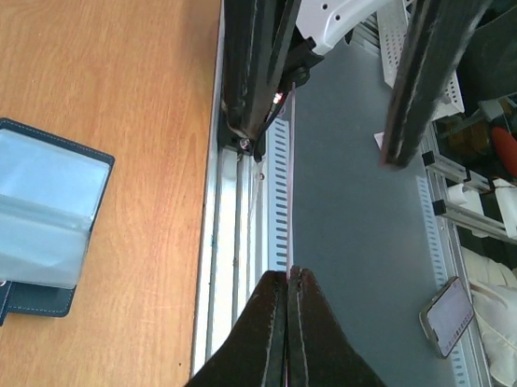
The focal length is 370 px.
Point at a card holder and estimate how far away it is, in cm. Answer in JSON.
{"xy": [48, 179], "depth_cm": 32.8}
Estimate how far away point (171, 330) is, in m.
0.355
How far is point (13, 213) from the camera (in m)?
0.297
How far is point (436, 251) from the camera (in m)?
0.698
